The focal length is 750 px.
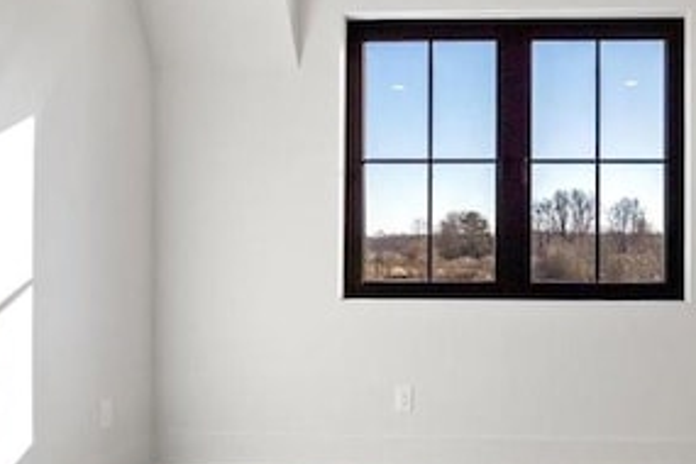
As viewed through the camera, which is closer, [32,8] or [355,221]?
[32,8]

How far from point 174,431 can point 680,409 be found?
96.2 inches

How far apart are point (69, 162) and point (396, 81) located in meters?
1.53

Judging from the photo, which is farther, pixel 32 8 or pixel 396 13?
pixel 396 13

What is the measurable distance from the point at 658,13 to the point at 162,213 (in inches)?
103

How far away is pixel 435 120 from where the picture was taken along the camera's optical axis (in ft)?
12.3

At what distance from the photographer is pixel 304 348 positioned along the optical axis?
3.76 metres

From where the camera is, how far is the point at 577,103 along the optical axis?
359cm

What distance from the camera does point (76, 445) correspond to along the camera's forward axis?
130 inches

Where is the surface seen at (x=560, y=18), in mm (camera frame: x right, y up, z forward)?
(1054, 1054, 3598)

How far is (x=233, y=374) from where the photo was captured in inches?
150

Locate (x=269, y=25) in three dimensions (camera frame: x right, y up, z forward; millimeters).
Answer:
(-343, 975, 3694)

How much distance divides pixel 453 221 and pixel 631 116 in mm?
1025

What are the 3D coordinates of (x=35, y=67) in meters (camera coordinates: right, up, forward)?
(-1.11, 0.60, 3.02)

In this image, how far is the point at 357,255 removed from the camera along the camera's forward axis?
3803 mm

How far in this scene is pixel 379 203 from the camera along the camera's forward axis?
3.81 m

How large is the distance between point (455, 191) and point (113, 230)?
5.13 ft

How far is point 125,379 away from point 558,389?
199 centimetres

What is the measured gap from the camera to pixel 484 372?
3577 mm

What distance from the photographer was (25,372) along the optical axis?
3000 mm
